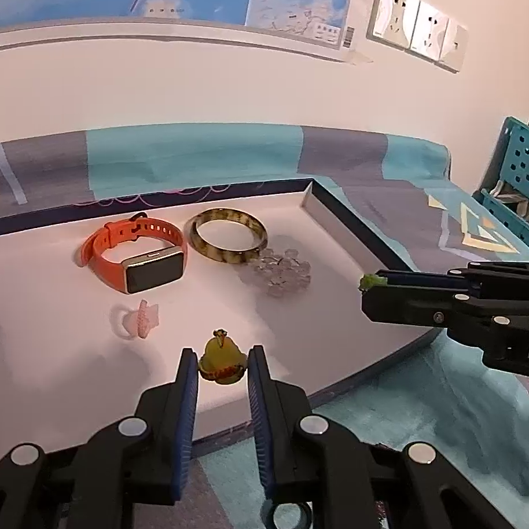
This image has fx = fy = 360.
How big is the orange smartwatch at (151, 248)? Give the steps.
Real size ~ 7.0 cm
Endpoints: (91, 267), (184, 238)
Size in pixels = sqrt((184 - 91)**2 + (267 - 238)**2) = 97 px
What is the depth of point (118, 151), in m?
0.326
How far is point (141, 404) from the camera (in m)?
0.092
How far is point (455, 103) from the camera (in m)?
0.510
